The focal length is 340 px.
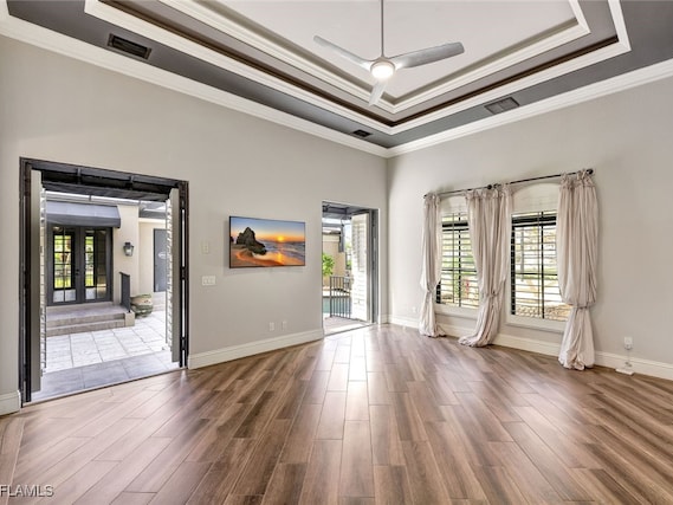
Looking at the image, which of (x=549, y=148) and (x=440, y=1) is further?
(x=549, y=148)

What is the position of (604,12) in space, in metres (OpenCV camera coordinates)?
(2.50, -2.23, 3.06)

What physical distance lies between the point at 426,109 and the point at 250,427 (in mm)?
4931

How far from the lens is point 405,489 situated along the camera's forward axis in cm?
208

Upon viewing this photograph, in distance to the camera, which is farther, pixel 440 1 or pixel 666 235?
pixel 666 235

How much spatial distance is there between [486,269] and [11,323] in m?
5.71

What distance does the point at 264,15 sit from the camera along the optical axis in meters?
3.45

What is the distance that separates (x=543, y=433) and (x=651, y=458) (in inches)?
25.9

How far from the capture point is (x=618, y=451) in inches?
94.3

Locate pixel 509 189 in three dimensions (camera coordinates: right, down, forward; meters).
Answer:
(2.62, -0.95, 5.03)

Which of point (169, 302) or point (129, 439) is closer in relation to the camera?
point (129, 439)

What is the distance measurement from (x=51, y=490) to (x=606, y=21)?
5.82m

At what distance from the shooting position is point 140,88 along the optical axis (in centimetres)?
401

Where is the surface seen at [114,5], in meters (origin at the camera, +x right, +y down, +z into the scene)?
(-2.01, -2.24, 3.18)

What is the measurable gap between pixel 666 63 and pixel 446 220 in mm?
3290

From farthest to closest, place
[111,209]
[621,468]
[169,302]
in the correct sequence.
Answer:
[111,209] > [169,302] > [621,468]

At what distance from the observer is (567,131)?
14.9ft

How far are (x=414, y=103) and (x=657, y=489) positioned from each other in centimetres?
492

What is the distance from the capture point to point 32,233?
11.3ft

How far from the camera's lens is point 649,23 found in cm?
309

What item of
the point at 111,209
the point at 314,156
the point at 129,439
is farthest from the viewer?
the point at 111,209

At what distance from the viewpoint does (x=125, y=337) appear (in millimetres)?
6398

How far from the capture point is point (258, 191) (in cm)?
504
